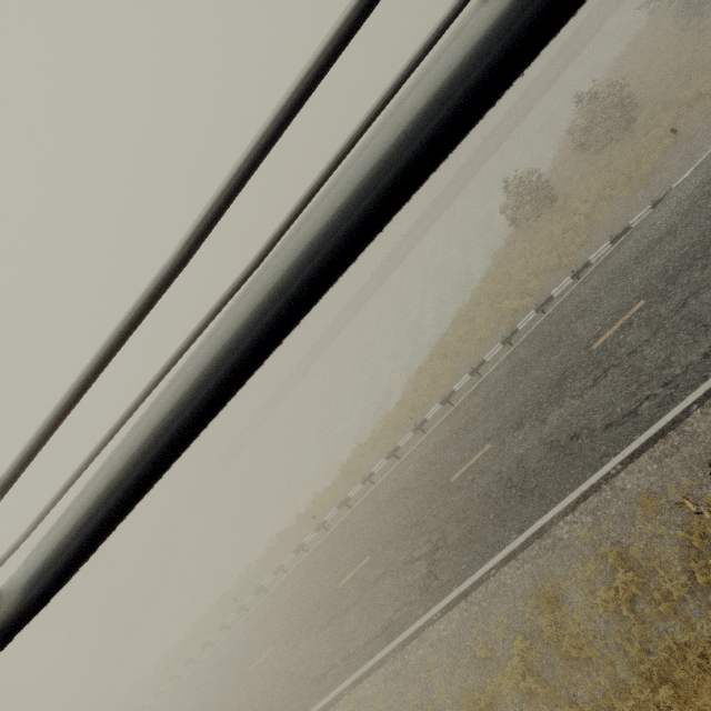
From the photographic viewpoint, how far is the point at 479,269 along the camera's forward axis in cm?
2552

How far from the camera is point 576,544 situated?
988 centimetres

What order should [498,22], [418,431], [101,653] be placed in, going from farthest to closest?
[101,653]
[418,431]
[498,22]

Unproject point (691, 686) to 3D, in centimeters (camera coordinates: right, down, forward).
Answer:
(660, 649, 698)

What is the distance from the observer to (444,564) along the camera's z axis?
41.4 feet

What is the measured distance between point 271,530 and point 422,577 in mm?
18430

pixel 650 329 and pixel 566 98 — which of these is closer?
pixel 650 329

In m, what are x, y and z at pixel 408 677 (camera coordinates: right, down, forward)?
(1.71, 10.40, 11.49)

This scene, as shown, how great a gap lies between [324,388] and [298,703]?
27.4 metres

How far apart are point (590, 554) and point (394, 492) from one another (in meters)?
8.95

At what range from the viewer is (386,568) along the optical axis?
14688 mm

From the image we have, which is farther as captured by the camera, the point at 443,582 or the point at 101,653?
the point at 101,653

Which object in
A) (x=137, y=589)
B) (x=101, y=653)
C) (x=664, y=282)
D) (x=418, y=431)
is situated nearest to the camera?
(x=664, y=282)

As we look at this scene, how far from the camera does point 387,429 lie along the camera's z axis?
21953mm

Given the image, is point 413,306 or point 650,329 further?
point 413,306

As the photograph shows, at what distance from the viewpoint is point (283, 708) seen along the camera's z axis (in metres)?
14.7

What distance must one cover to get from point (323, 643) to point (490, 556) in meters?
8.79

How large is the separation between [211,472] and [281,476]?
28533 mm

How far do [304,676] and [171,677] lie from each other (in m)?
15.2

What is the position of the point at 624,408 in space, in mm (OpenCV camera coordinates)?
(8188, 1604, 10805)

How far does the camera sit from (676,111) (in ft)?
57.0

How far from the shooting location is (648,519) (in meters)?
8.94
